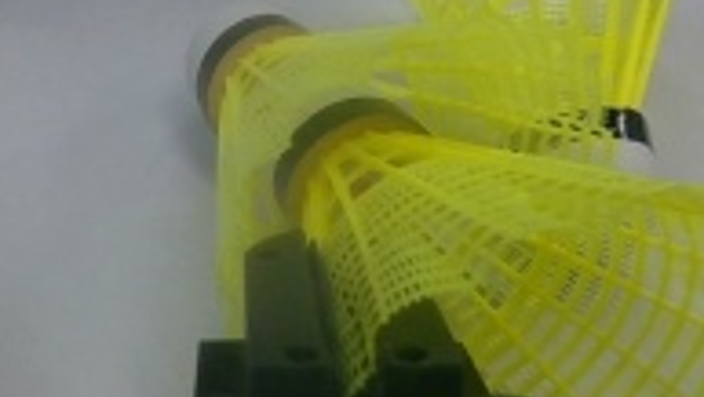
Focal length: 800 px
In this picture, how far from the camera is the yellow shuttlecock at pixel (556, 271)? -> 13.1cm.
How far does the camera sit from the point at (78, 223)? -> 14.8cm.
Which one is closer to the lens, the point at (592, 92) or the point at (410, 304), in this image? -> The point at (410, 304).
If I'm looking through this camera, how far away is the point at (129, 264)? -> 14.3cm.
